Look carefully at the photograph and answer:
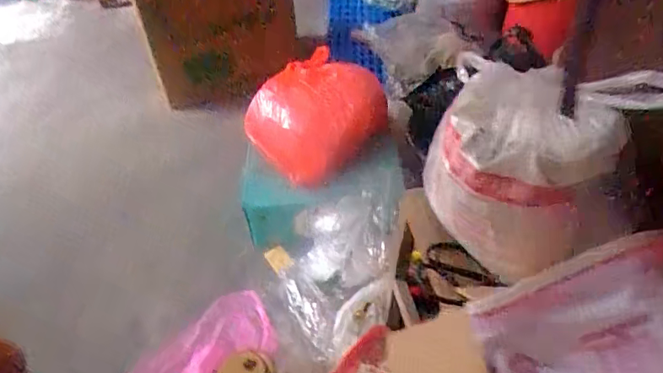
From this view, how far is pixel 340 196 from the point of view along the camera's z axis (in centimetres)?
116.4

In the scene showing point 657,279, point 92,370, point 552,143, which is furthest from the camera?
point 92,370

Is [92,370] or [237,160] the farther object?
[237,160]

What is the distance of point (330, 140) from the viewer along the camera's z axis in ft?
3.780

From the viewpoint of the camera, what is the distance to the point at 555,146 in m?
0.582

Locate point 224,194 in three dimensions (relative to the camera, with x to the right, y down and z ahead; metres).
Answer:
(-0.270, 0.020, 1.301)

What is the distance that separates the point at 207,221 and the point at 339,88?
19.25 inches

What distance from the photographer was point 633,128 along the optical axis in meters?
0.542

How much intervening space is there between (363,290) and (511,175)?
0.594 meters

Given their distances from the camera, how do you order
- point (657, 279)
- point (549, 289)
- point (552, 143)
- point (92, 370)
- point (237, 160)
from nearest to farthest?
point (657, 279) → point (549, 289) → point (552, 143) → point (92, 370) → point (237, 160)

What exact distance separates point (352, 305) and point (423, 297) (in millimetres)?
178

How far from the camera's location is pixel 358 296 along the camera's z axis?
1142mm

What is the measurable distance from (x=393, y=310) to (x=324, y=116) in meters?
0.449

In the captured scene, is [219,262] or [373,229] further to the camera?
[219,262]

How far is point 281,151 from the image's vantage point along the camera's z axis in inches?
48.48

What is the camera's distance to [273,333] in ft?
3.662

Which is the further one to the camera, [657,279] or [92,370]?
[92,370]

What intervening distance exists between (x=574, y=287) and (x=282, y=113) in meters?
0.845

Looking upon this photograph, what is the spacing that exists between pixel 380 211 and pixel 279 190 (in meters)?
0.253

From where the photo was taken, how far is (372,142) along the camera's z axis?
3.636 feet

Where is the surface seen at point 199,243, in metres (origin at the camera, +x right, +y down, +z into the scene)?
(-0.334, 0.144, 1.297)

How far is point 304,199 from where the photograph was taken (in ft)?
3.980

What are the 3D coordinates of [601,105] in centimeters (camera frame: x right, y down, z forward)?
(29.7, -8.9, 56.4)
